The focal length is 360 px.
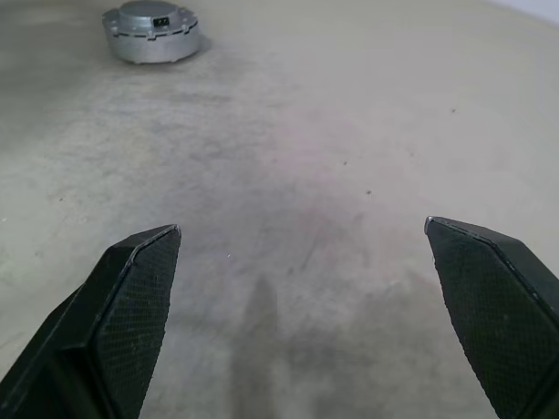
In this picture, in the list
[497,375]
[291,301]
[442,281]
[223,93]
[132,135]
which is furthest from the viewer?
[223,93]

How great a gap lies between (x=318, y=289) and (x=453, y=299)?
0.089 m

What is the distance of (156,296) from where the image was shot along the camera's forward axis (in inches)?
3.26

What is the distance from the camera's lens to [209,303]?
6.47 inches

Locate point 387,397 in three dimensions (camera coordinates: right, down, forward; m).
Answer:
(0.041, 0.073, 0.139)

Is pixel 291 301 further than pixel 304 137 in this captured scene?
No

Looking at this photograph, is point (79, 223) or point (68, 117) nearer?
point (79, 223)

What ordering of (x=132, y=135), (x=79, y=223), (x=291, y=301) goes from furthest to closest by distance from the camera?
(x=132, y=135) → (x=79, y=223) → (x=291, y=301)

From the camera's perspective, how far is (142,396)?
74mm

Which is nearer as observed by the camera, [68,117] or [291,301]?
[291,301]

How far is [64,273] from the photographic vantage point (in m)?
0.173

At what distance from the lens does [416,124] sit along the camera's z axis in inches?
11.14

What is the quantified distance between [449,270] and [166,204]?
0.534ft

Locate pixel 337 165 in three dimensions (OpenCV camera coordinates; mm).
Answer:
(39, -30, 242)

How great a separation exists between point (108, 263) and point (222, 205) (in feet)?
0.461

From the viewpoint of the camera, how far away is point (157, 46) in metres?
0.335

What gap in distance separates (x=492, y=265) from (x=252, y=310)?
11.0 centimetres

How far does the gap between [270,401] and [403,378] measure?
5.4cm

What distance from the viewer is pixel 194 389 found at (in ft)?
0.453

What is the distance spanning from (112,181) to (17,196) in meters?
0.055

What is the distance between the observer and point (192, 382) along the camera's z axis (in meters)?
0.140

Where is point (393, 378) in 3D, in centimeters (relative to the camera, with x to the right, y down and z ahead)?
(4.6, 6.8, 14.4)

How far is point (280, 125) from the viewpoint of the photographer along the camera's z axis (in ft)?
0.907
